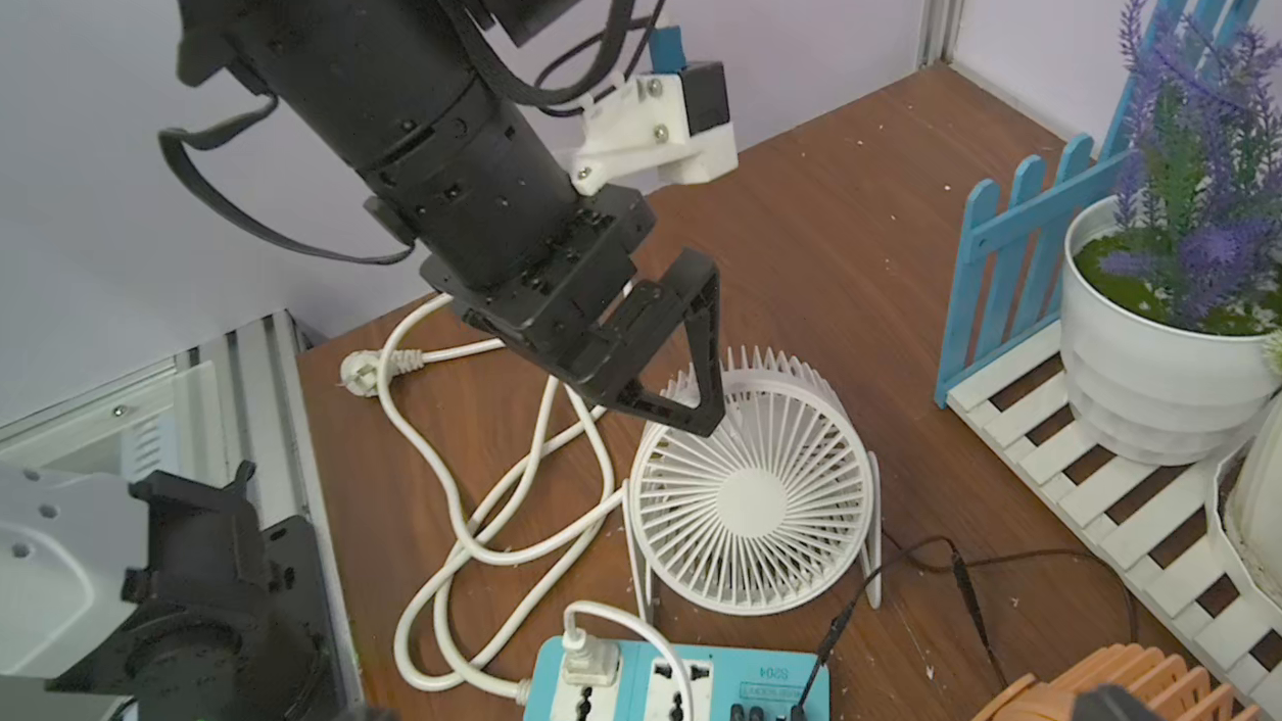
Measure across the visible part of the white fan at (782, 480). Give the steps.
Actual size ~ 13.2 cm
Edge pixels: (629, 486), (877, 477)
Size in the image = sqrt((877 - 629)**2 + (486 - 477)**2) = 248 px
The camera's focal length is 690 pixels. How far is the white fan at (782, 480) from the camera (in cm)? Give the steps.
Depth = focal length * actual size / size in the image = 690 * 13.2 / 248 = 36.7 cm
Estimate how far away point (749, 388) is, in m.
0.370
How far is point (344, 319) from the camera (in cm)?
66.5
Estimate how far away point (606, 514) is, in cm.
46.1
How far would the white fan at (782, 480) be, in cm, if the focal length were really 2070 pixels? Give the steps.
Depth = focal length * actual size / size in the image = 2070 * 13.2 / 248 = 110.2 cm
